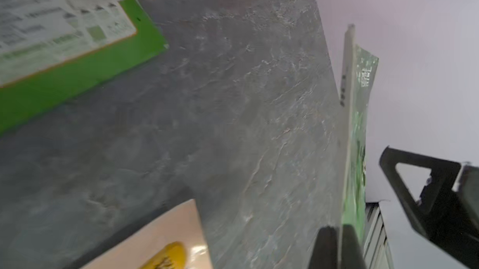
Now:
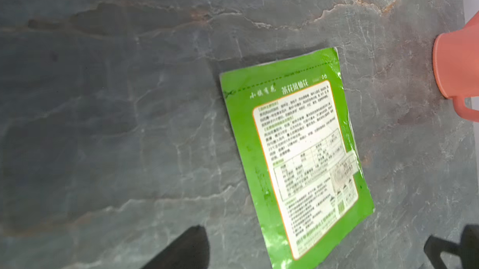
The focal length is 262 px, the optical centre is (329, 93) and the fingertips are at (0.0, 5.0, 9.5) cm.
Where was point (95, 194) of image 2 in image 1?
out of view
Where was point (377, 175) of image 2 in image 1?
[172, 15]
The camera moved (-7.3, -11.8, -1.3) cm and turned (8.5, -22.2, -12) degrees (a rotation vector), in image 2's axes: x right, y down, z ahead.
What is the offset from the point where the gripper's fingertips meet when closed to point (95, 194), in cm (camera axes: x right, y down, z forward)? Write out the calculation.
In image 1: out of view, so can't triangulate
Depth by eye ≈ 12.0 cm
Right of the camera ≈ -10.8 cm
Down from the camera ≈ 4.4 cm
From the fingertips = (right, down, depth) − fingertips = (-10.8, 4.4, 12.0) − (0.0, 5.0, 9.5) = (-10.8, -0.6, 2.5) cm
Would closing now pinch that exact spot? no
